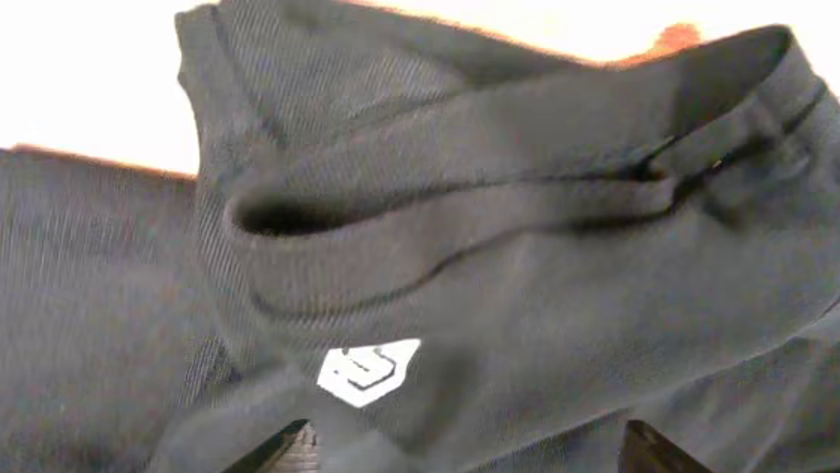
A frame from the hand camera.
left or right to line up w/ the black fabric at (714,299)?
Right
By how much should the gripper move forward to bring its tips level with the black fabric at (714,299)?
2.8 in
